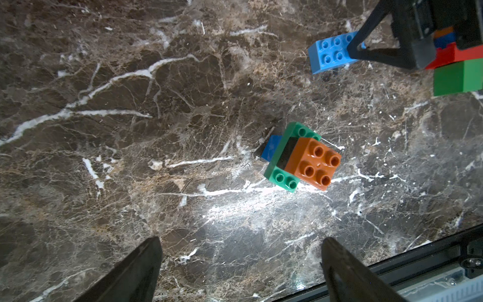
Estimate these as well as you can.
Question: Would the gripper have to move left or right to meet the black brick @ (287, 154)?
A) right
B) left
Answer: A) right

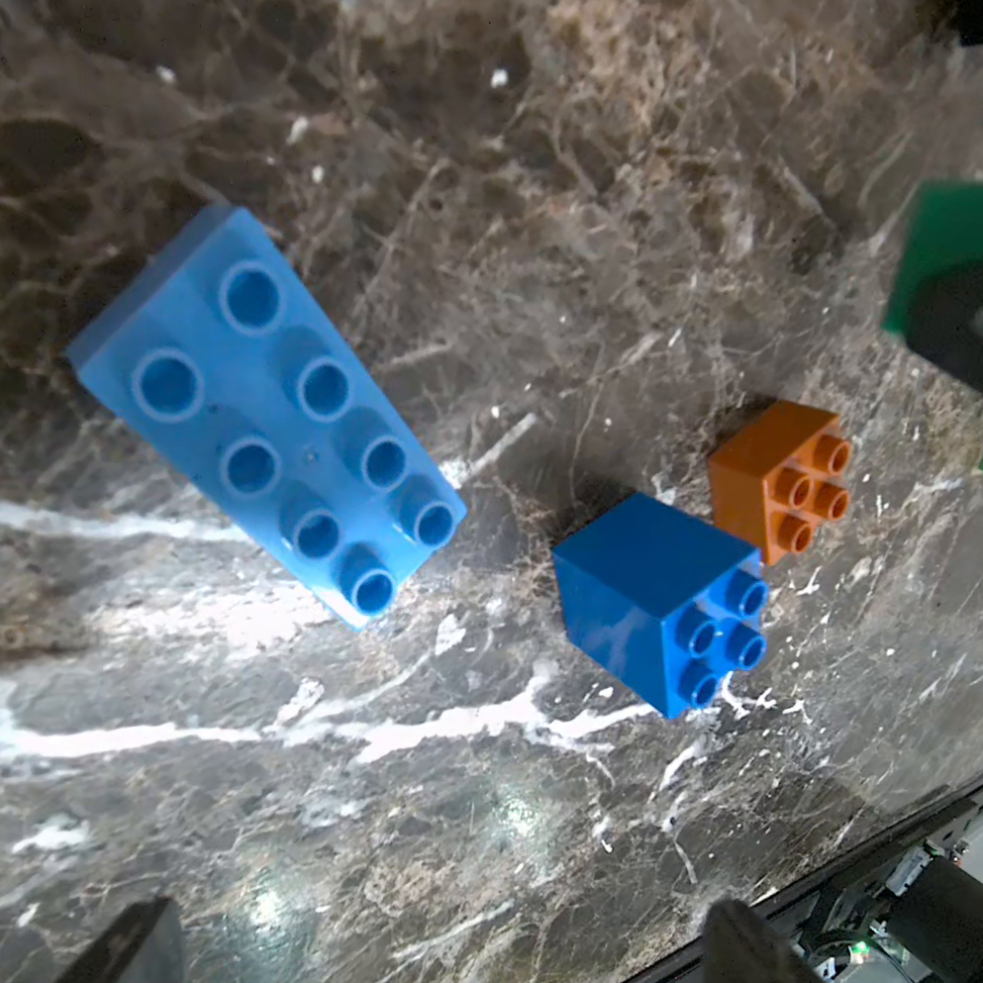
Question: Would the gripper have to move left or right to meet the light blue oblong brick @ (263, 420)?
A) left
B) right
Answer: A) left

